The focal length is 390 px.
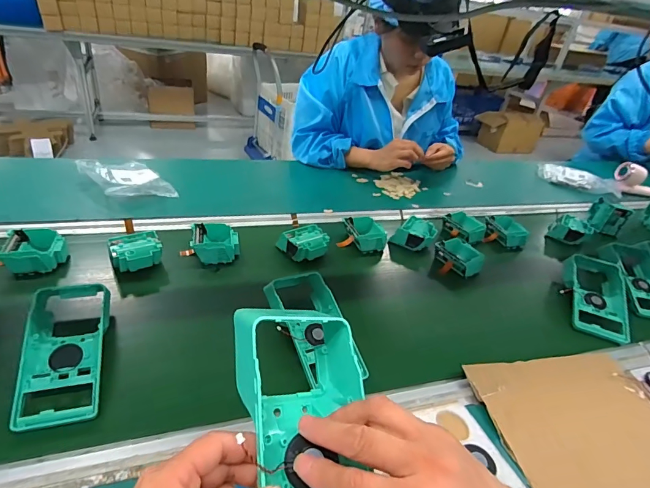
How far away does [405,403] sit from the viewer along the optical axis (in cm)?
49.9

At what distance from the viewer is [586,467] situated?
477 mm

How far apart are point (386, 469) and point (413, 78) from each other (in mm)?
1092

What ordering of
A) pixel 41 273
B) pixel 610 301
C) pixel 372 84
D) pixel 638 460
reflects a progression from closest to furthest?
pixel 638 460
pixel 41 273
pixel 610 301
pixel 372 84

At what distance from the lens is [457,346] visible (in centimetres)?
77.2

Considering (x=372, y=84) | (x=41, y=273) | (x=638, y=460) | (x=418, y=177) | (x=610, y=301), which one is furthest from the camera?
(x=418, y=177)

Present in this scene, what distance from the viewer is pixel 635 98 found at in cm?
152.4

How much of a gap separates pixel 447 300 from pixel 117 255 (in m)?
0.595

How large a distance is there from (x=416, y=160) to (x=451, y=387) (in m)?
0.630

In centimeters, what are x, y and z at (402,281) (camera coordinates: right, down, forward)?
(16.1, 7.9, 83.8)

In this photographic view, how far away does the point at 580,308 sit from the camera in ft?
2.308

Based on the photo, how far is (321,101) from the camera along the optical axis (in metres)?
1.064

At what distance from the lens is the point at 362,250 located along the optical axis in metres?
0.762

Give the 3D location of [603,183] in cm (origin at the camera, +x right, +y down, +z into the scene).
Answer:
(83.1, -18.3, 122.3)

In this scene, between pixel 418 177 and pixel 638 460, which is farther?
pixel 418 177

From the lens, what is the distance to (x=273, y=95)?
2711mm

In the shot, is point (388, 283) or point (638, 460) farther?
point (388, 283)

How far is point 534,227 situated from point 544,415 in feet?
1.810

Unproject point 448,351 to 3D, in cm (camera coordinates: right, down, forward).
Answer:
(24.1, 21.0, 78.4)

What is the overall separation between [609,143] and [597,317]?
1167 millimetres

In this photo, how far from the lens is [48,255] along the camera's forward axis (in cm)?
58.2

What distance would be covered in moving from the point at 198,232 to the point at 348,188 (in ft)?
1.582
